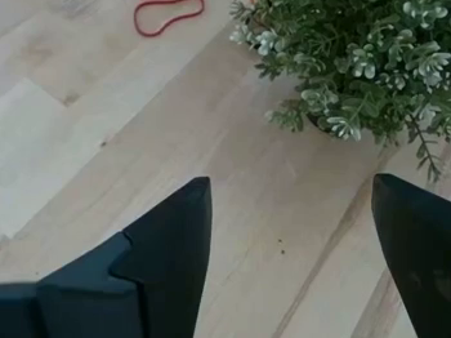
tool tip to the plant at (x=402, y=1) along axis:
4.6 in
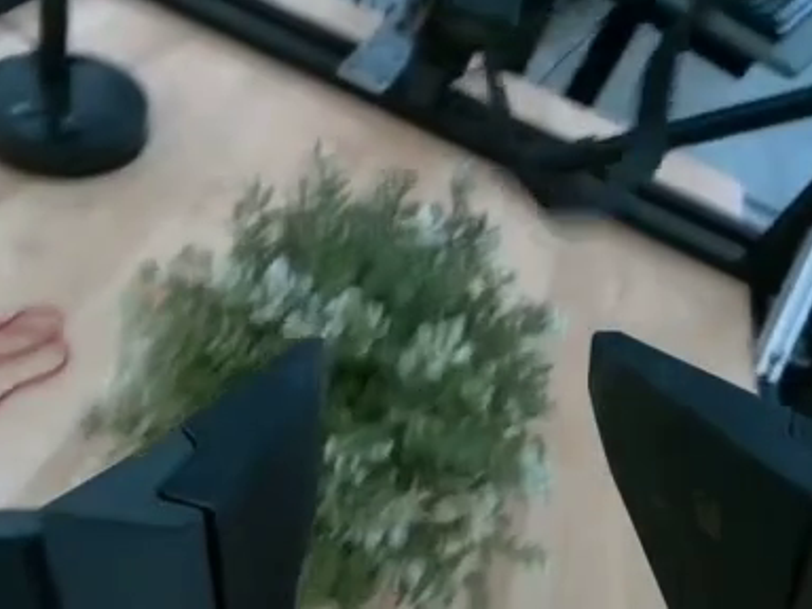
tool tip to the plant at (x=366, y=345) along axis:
3.8 in
